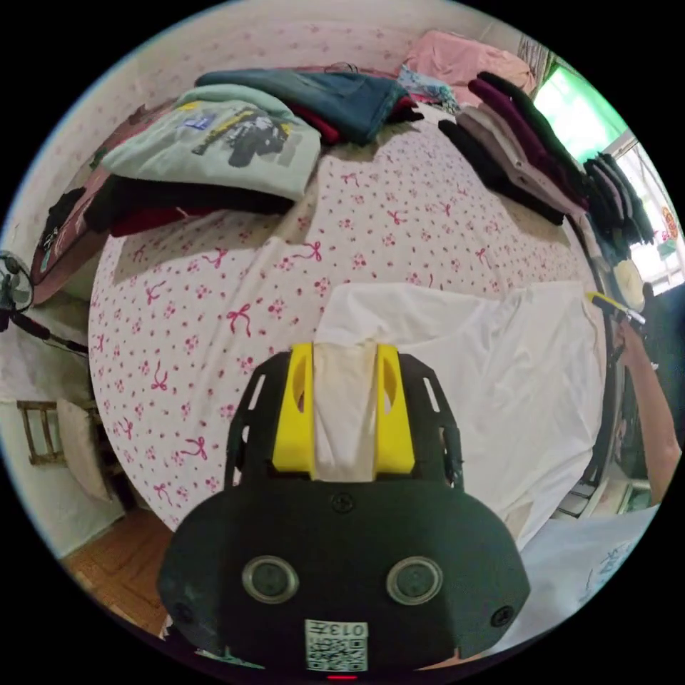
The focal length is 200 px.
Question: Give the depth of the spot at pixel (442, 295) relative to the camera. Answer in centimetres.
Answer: 17.8 centimeters.

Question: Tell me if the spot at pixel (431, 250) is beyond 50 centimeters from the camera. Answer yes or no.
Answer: No.

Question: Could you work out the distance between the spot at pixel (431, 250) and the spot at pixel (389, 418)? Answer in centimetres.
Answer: 19.0 centimeters.

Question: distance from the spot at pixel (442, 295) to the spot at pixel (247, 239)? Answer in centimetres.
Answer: 19.8 centimeters.

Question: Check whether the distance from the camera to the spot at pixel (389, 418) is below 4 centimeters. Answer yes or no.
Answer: No.

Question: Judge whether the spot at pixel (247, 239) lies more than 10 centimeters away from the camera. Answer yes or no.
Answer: Yes.

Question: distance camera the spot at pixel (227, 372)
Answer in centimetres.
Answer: 14.7 centimeters.

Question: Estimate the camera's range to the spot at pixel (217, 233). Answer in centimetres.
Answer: 16.4 centimeters.

